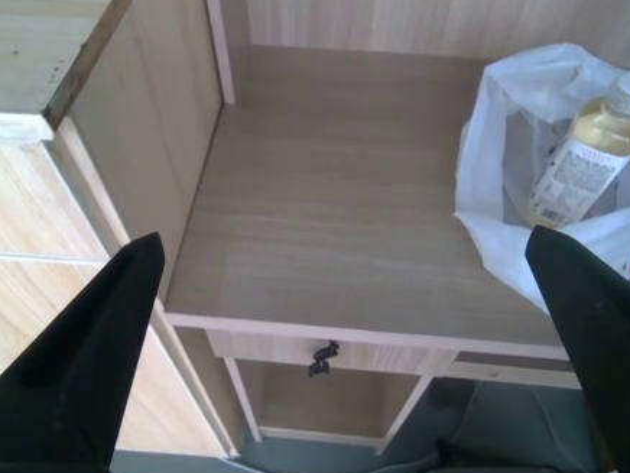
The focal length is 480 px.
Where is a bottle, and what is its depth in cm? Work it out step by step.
Pixel: (609, 129)
Endpoints: (568, 133), (619, 170)
Size in pixels = √((619 - 568)² + (170 - 133)²) = 63 px
True size ≈ 5.9 cm
Depth = focal length · true size / size in pixels = 480 · 5.9 / 63 = 45.0 cm
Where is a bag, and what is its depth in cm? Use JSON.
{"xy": [538, 86], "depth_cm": 58.8}
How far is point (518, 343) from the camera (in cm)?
47.6
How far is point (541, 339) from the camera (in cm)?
47.9
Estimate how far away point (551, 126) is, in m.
0.628
